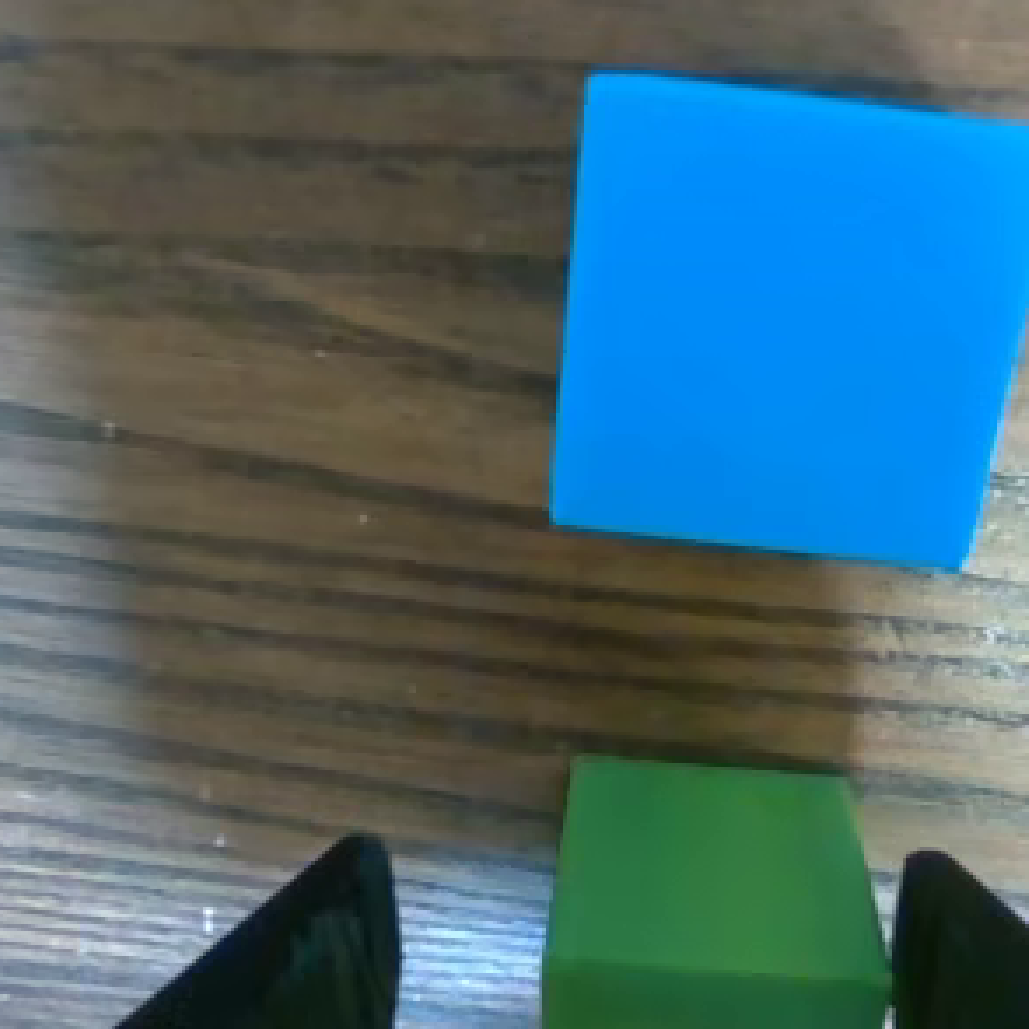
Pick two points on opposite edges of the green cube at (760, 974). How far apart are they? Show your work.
True span ≈ 2.5 cm
Opposite edges: (543, 960), (889, 983)
Apparent span = √((889 - 543)² + (983 - 960)²) = 347 px
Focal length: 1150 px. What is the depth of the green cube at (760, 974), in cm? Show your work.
Distance from the camera = focal length × true span / apparent span = 1150 × 2.5 / 347 = 8.3 cm
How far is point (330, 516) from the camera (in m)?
0.099
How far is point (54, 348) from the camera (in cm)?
9.4
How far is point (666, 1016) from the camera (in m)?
0.085
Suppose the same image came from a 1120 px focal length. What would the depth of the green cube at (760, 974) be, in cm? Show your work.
Distance from the camera = focal length × true span / apparent span = 1120 × 2.5 / 347 = 8.1 cm
